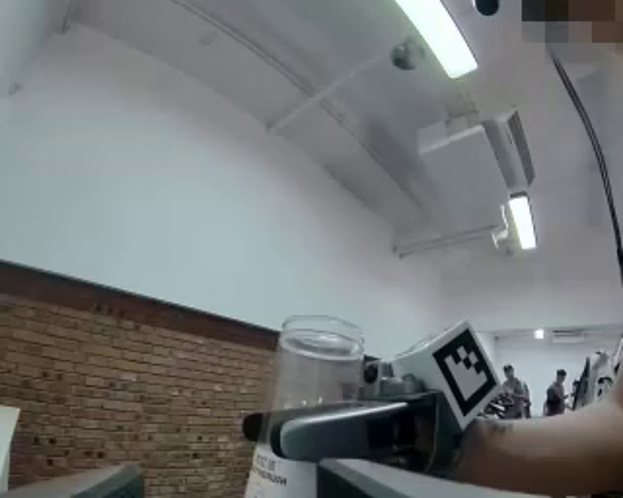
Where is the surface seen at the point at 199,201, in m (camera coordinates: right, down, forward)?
(-0.671, -0.317, 1.760)

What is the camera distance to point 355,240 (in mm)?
3056

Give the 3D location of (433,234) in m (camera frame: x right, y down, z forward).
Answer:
(1.509, -0.215, 3.780)

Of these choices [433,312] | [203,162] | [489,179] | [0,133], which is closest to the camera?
[0,133]

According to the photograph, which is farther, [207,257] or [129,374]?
[207,257]

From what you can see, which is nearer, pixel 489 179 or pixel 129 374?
pixel 129 374

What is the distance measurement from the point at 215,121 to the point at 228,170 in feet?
1.271

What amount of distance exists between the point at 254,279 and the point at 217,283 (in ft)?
0.959

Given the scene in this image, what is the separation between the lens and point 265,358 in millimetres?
2010

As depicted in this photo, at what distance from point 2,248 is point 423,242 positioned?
3901 millimetres

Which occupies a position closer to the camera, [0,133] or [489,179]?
[0,133]

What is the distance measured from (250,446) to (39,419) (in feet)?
4.563

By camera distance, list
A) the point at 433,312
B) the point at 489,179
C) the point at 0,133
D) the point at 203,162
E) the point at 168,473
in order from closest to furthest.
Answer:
1. the point at 0,133
2. the point at 168,473
3. the point at 203,162
4. the point at 489,179
5. the point at 433,312

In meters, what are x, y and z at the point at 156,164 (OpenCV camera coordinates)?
(-0.869, -0.539, 1.597)

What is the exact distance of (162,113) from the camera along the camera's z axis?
1718 millimetres

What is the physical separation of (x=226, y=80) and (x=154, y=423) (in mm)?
2368

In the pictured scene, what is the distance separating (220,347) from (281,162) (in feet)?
5.103

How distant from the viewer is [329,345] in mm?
214

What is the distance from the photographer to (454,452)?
17.9 cm

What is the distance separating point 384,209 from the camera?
3.521 meters

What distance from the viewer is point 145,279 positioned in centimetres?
136.7

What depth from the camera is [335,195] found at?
2971mm

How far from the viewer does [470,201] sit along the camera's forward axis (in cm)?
281.5
